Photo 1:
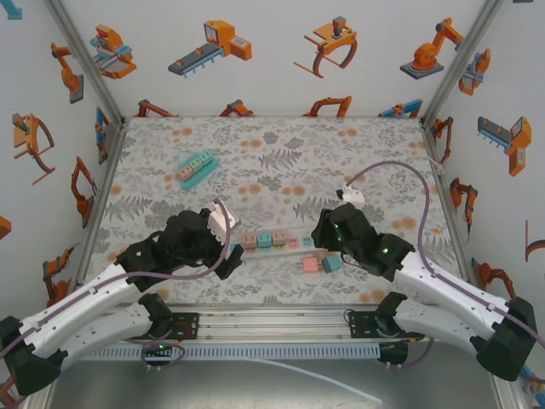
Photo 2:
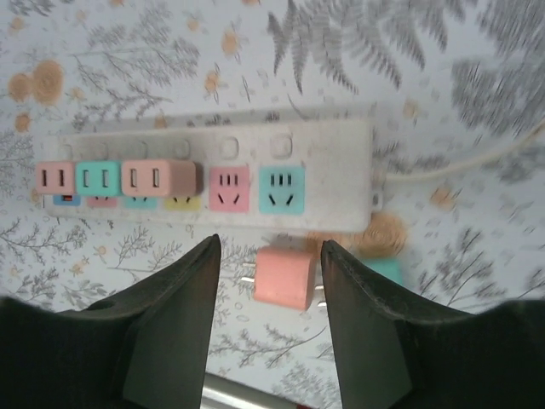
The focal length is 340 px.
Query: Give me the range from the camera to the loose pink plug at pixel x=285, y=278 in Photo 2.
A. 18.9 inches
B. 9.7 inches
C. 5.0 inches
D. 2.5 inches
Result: B
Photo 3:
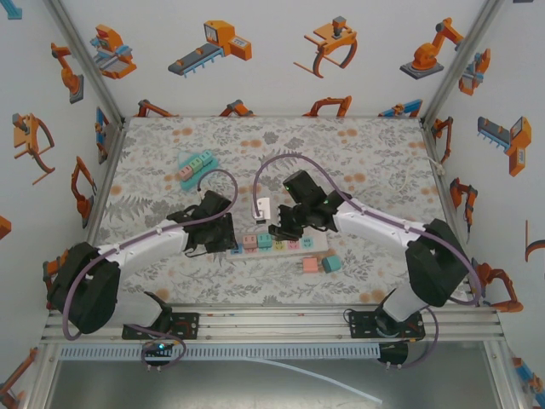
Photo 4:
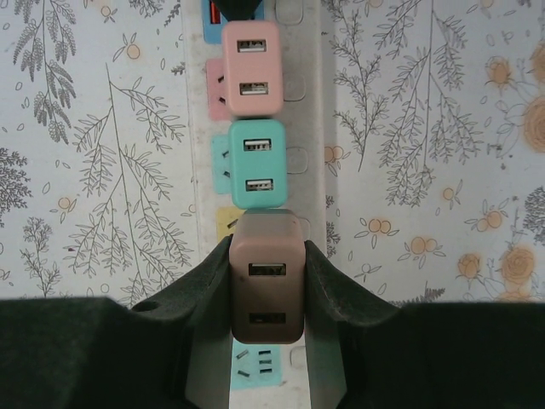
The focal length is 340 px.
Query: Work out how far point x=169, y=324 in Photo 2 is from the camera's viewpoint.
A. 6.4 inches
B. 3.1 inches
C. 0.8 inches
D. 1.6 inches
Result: B
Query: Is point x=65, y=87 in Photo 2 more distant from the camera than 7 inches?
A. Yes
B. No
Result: A
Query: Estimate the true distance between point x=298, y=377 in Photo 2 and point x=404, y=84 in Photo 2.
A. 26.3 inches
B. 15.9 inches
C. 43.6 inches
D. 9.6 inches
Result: D
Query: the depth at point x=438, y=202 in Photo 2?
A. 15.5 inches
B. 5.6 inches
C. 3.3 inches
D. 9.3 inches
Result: D
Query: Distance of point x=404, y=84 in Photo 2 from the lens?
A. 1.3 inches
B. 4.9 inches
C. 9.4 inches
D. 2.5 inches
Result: C
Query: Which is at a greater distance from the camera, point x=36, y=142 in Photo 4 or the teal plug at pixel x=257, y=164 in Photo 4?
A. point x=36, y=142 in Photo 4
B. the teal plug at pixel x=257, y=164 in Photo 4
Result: A
